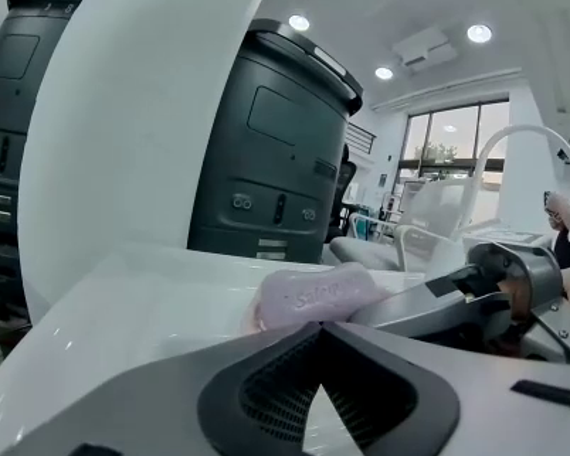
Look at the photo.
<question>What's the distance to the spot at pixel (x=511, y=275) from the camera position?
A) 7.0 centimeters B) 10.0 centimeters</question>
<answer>B</answer>
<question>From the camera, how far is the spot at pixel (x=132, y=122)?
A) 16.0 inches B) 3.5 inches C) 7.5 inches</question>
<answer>C</answer>
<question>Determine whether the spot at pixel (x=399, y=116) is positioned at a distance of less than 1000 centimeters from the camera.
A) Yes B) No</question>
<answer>A</answer>
